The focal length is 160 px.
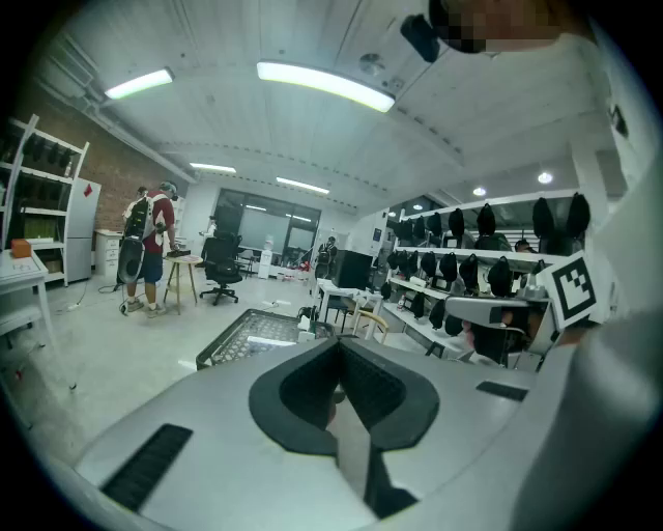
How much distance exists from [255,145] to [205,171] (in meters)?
2.89

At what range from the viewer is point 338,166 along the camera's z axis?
290.8 centimetres

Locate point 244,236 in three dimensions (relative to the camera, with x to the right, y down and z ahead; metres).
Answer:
(-2.981, -0.858, 4.659)

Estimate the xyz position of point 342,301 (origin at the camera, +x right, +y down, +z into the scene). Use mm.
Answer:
(108, 667, 2683)

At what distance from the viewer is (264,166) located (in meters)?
3.33

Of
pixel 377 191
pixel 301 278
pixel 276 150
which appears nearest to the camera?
pixel 276 150

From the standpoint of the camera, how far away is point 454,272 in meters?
1.19

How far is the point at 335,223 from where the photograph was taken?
207.00 inches

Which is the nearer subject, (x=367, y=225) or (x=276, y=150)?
(x=276, y=150)

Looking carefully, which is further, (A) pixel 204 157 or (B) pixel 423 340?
(A) pixel 204 157

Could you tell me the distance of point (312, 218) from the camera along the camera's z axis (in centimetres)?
523.1

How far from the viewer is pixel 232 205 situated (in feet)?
14.56

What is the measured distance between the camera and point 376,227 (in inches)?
220.16

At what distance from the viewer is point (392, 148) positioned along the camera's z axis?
200.7 cm

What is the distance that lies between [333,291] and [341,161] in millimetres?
2469

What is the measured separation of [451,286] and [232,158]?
170.35 inches

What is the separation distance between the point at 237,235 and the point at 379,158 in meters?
4.27

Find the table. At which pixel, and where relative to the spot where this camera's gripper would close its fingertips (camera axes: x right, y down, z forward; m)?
[250,332], offset (-0.501, 0.344, 0.678)
